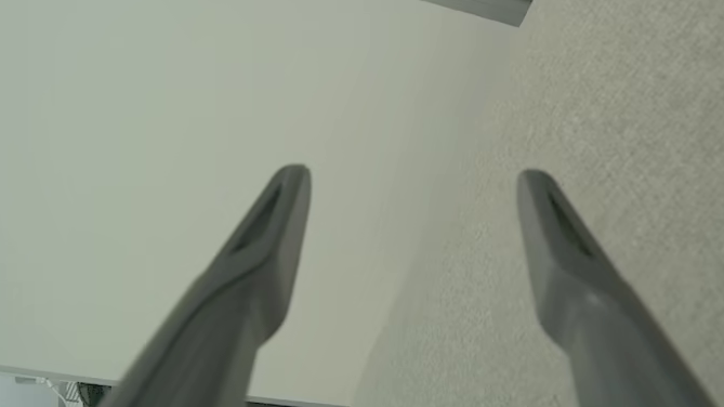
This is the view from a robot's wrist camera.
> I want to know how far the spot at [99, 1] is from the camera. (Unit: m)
That's 0.672 m.
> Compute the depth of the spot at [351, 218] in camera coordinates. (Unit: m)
Approximately 0.907 m.
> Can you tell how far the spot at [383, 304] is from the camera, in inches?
41.4 in, roughly.
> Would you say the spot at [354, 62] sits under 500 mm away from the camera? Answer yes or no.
No
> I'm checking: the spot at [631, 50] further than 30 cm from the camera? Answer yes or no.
No
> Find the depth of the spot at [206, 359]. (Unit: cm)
It's roughly 7.0 cm from the lens.
